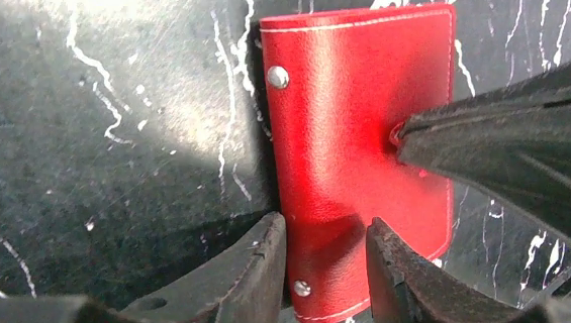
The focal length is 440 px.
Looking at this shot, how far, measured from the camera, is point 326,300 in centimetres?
15.4

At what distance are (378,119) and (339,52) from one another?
1.10 inches

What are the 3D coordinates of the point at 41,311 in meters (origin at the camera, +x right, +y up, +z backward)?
(-0.018, -0.011, -0.035)

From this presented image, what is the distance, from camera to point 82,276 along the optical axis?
12.0cm

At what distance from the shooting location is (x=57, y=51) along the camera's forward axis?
4.14 inches

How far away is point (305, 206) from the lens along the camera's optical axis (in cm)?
14.0

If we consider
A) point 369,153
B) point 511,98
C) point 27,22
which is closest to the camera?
point 27,22

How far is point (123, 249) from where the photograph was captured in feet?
0.408

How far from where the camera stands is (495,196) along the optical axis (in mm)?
141

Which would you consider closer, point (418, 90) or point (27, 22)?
point (27, 22)

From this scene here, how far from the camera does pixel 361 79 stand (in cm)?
13.5

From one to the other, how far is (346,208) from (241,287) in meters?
0.067

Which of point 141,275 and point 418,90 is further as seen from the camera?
point 418,90

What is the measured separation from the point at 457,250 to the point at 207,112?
0.532 feet

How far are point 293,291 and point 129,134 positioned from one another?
7.9 centimetres

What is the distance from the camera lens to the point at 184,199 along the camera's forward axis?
131 millimetres

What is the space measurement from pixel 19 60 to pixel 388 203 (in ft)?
0.381

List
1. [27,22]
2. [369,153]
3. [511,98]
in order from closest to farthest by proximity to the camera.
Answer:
[27,22]
[511,98]
[369,153]

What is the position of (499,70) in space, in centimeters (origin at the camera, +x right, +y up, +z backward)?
(10.7, 4.6, -20.9)

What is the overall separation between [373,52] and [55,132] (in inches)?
3.55

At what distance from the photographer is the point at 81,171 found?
0.373ft

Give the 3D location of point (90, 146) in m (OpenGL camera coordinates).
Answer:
(-0.048, 0.004, -0.114)

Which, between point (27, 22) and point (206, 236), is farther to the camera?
point (206, 236)
